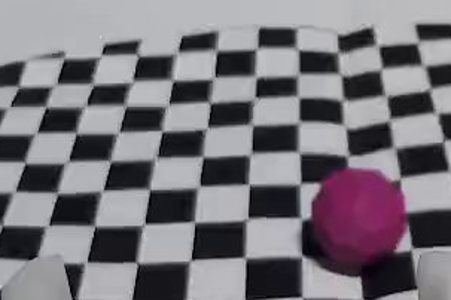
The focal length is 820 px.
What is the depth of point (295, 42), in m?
0.409
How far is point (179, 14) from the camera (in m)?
0.434
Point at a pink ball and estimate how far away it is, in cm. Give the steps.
Position in the image: (357, 205)
Opposite edges: (359, 170), (359, 268)
Apparent size = 268 - 170 = 98 px
Physical size: about 3.4 cm
Distance = focal length * physical size / apparent size = 820 * 3.4 / 98 = 28.4 cm
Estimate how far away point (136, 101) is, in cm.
37.1
